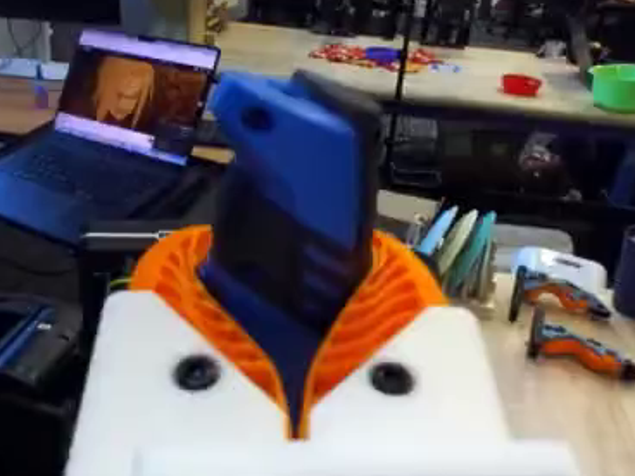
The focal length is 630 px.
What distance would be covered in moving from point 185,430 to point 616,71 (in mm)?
2353

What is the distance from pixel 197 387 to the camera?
13.7 cm

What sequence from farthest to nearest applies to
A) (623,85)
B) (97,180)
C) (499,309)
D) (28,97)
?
(623,85) → (28,97) → (97,180) → (499,309)

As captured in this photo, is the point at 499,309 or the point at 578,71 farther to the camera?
the point at 578,71

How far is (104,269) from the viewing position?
26.8 centimetres

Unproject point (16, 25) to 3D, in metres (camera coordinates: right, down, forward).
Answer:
(-1.094, -0.775, 2.202)

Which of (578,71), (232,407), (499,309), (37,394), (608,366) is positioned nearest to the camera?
(232,407)

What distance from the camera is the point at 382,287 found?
0.166 meters

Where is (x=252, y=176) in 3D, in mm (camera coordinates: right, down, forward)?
(-17, -16, 159)

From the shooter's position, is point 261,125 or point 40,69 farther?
point 40,69

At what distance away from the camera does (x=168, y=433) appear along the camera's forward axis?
0.126m

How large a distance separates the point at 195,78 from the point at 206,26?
1.653m

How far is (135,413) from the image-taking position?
0.130 m

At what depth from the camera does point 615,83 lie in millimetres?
2094

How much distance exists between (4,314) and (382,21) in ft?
11.805

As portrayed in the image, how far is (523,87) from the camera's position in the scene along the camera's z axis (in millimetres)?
2235

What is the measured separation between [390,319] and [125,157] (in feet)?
3.237

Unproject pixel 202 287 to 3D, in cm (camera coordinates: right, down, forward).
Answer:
(-3.1, 1.3, 16.7)

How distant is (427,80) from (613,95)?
620 millimetres

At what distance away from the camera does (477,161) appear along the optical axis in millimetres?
2618

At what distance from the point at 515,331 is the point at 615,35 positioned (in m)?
4.230

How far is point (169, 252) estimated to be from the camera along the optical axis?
17.1 centimetres

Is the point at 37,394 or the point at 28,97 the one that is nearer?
the point at 37,394
